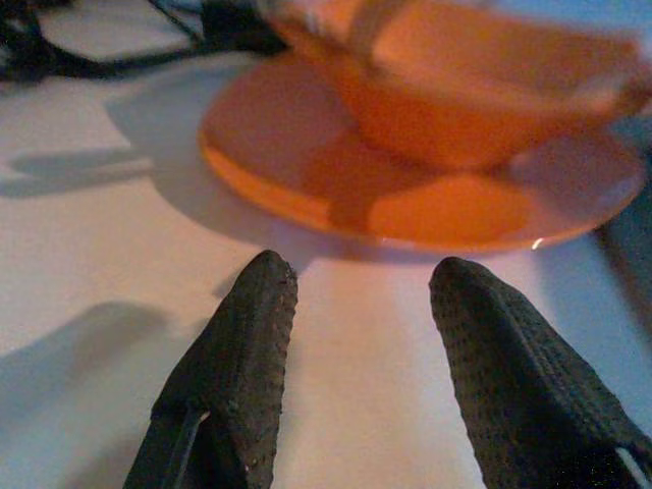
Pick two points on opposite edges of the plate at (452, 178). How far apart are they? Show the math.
Physical size ≈ 20.0 cm
Endpoints: (203, 117), (609, 217)
Size in pixels = √((609 − 203)² + (217 − 117)²) = 418 px
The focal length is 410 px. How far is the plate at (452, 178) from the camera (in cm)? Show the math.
Distance = focal length × physical size ÷ size in pixels = 410 × 20.0 ÷ 418 = 19.6 cm
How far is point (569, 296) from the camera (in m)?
0.167
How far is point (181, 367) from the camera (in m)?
0.066
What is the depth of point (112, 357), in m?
0.128
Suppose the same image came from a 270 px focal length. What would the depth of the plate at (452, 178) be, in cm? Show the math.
Distance = focal length × physical size ÷ size in pixels = 270 × 20.0 ÷ 418 = 12.9 cm
